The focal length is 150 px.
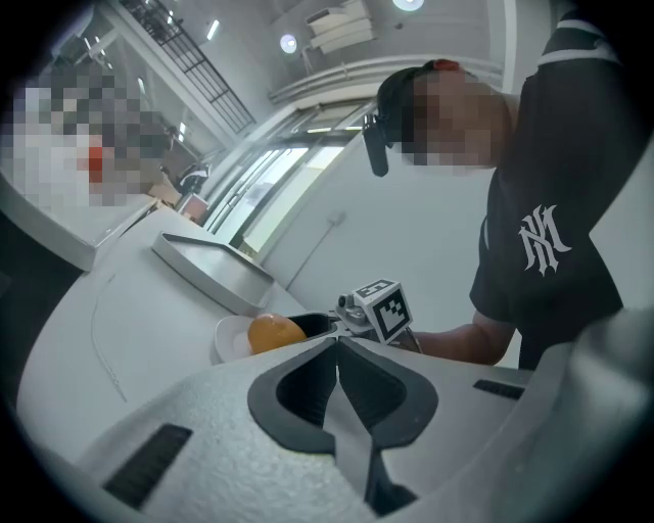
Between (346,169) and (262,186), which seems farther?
(262,186)

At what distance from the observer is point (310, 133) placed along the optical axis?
2.15m

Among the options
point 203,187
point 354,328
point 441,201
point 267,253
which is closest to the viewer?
point 354,328

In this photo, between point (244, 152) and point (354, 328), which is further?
point (244, 152)

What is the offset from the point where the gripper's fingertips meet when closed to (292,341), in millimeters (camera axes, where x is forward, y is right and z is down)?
(65, -54, 47)

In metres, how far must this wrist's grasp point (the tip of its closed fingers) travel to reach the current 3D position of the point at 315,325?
0.15

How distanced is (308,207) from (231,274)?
80.6 centimetres

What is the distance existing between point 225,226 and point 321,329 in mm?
2504

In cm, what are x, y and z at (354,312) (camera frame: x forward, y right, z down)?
(20.3, 3.3, 7.0)

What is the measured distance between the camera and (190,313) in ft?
0.57

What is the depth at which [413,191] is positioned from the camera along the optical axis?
32.31 inches

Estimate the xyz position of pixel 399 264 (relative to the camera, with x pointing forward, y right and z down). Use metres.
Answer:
(0.702, 0.329, 0.016)

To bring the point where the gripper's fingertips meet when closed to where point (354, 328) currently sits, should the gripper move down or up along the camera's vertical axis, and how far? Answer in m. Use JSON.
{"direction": "down", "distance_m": 0.030}

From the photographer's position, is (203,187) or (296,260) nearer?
(296,260)

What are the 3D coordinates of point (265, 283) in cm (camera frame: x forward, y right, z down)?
(53.8, -23.8, 8.4)

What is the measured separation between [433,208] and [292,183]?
172.0cm

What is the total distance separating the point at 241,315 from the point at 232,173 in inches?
162.17

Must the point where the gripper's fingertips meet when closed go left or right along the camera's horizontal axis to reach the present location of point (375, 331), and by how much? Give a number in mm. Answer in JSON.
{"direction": "right", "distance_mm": 49}

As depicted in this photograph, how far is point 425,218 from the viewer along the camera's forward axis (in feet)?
2.41

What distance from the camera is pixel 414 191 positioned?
2.683 feet

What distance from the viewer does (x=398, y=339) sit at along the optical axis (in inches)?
8.13

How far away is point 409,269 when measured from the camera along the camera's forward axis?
0.68 m

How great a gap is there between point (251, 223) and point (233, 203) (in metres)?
0.84

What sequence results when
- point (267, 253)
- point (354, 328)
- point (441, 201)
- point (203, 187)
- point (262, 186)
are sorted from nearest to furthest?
point (354, 328) → point (441, 201) → point (267, 253) → point (262, 186) → point (203, 187)

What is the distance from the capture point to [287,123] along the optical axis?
3.38m

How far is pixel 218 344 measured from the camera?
0.15 metres

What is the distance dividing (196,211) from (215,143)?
243.7 cm
